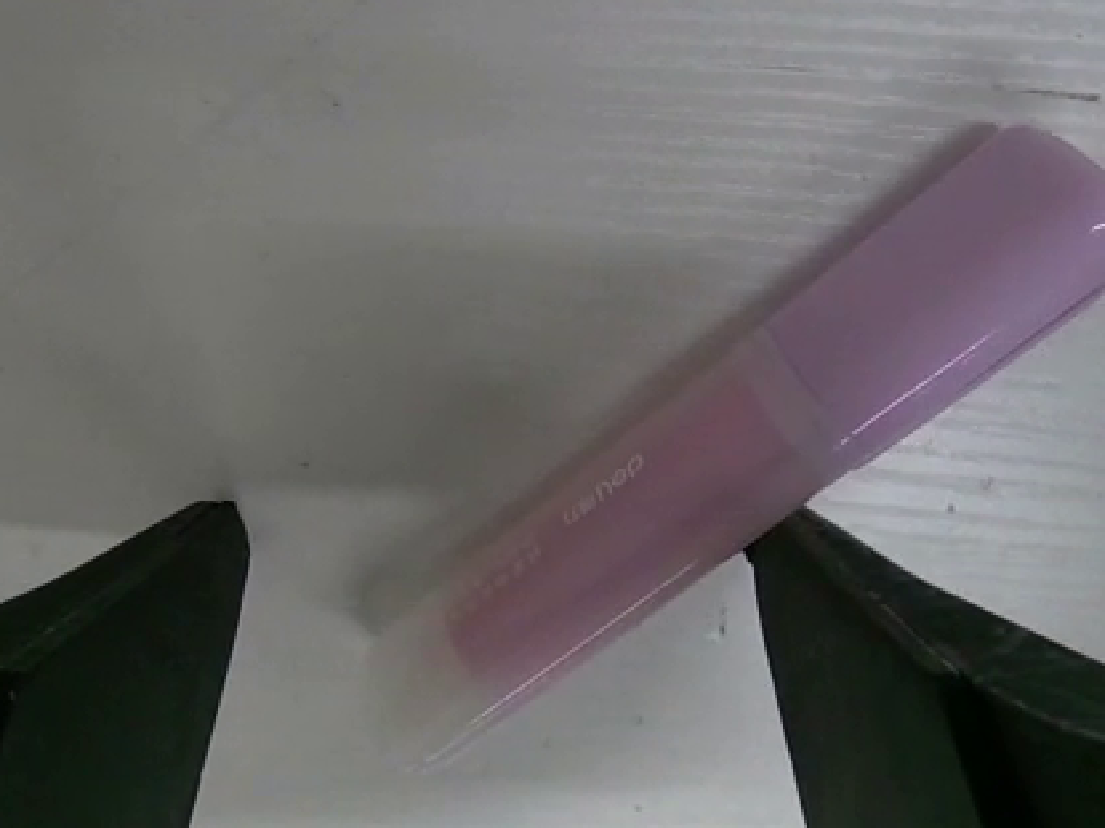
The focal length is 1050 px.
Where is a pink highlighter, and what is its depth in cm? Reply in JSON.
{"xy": [1018, 232], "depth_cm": 12.3}
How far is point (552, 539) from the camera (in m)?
0.149
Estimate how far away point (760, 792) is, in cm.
17.5
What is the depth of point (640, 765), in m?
0.172
